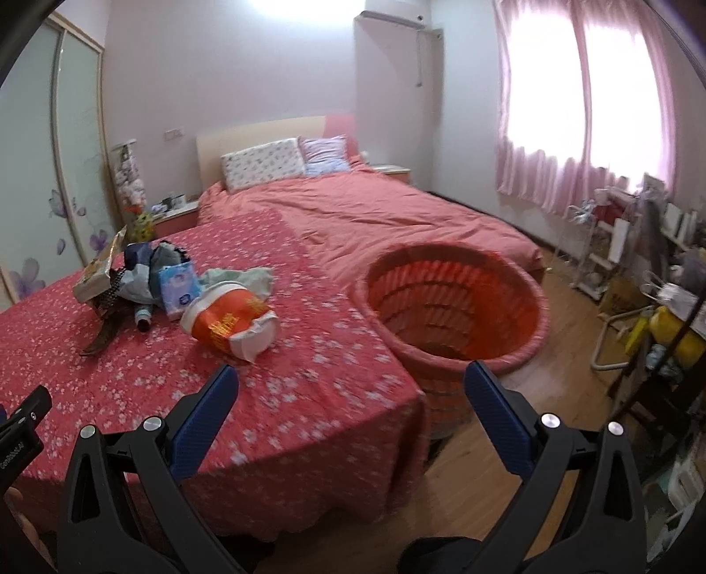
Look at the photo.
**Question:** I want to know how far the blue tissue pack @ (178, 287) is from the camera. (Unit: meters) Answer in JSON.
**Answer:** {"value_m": 0.280}

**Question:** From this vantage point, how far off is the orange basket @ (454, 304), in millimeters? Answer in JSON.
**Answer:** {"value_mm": 471}

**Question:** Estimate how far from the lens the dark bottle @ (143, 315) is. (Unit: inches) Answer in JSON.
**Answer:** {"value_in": 10.0}

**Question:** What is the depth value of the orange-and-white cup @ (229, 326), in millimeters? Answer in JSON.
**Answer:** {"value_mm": 227}

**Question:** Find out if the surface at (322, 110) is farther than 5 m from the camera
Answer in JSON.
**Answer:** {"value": false}

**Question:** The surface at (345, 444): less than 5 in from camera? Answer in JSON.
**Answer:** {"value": false}

